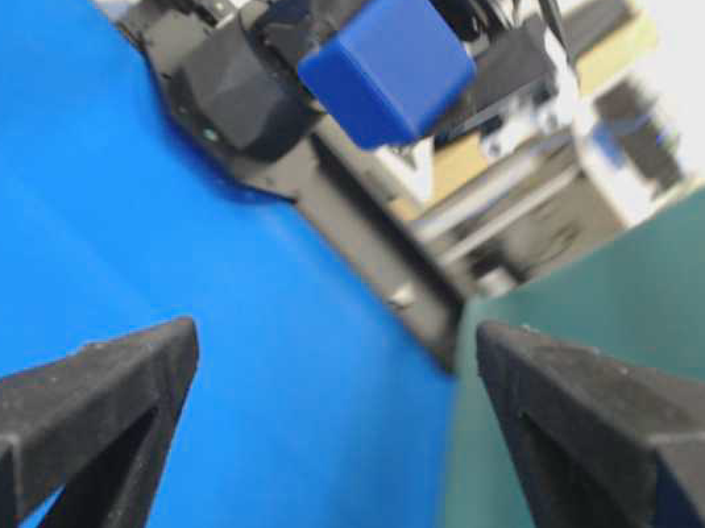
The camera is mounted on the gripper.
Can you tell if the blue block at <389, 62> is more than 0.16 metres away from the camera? Yes.
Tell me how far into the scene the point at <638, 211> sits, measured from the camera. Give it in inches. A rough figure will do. 98 inches.
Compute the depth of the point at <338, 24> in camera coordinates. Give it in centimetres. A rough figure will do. 28 centimetres.
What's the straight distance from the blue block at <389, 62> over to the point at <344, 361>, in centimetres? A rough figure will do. 49 centimetres.
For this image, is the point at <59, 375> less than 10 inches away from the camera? Yes.
